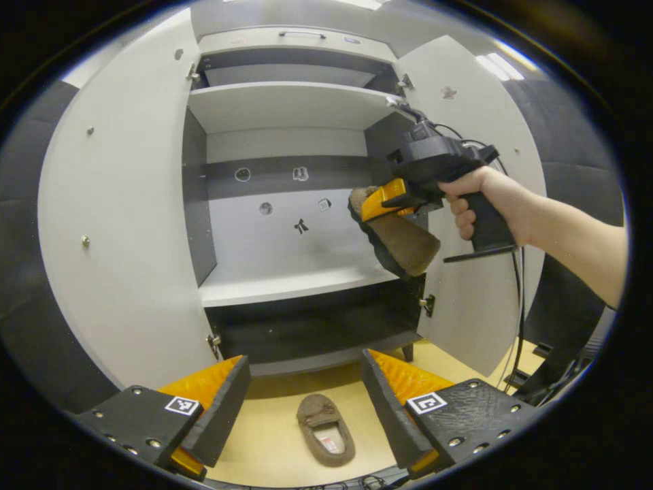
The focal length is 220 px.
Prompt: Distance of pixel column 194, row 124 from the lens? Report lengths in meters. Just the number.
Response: 0.377

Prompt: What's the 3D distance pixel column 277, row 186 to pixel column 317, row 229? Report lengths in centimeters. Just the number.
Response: 18.9

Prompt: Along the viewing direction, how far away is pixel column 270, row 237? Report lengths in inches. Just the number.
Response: 24.8

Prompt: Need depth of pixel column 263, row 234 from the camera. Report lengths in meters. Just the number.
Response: 0.621

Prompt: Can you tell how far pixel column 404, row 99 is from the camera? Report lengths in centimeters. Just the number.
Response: 41.0

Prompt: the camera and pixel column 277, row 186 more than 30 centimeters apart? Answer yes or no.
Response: Yes

